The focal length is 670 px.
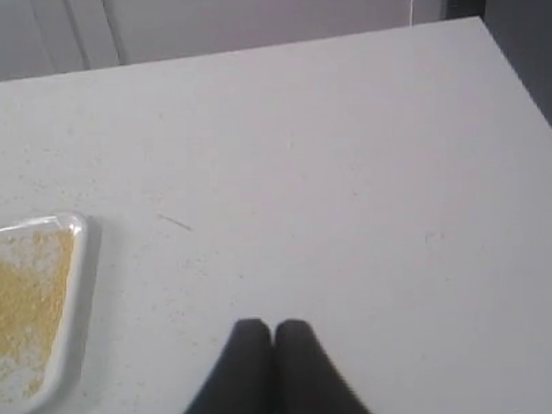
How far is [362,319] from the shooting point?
488 mm

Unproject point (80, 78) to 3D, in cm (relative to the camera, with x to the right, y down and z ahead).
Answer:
(-22.1, -14.6, 75.2)

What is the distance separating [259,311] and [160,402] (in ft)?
0.321

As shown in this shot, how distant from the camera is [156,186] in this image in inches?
24.02

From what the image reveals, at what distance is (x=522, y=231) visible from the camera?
0.540m

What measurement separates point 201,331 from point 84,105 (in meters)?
0.337

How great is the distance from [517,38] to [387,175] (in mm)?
613

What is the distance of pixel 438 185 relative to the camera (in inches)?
23.04

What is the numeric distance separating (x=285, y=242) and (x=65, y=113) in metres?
0.308

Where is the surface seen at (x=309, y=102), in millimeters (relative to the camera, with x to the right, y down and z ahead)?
(35, -108, 689)

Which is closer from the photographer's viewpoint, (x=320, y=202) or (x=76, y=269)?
(x=76, y=269)

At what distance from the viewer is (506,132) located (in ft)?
2.068

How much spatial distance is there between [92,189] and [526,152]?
1.297 feet

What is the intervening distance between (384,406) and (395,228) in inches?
6.36

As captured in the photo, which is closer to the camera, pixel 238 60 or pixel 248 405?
pixel 248 405

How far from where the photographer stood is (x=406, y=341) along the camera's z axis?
0.473 metres

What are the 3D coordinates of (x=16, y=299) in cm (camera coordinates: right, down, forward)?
(-20.1, 7.2, 51.8)

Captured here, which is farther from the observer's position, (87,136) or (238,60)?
(238,60)

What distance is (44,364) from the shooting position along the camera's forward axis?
1.552 ft

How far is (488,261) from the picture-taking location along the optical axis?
52.0 cm

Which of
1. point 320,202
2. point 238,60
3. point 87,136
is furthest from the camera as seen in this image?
point 238,60

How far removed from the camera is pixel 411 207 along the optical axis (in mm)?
568

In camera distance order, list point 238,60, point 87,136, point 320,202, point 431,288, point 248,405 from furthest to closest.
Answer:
point 238,60 > point 87,136 > point 320,202 > point 431,288 > point 248,405
